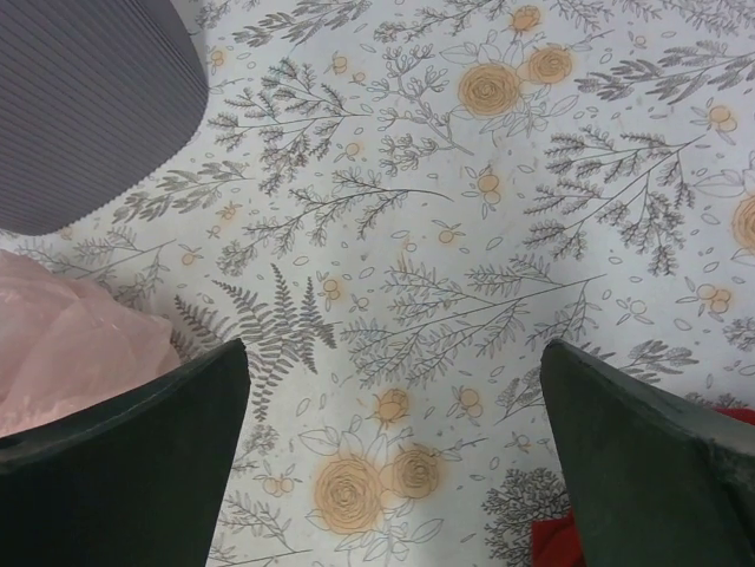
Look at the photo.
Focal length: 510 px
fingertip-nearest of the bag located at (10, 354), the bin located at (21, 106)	the bag
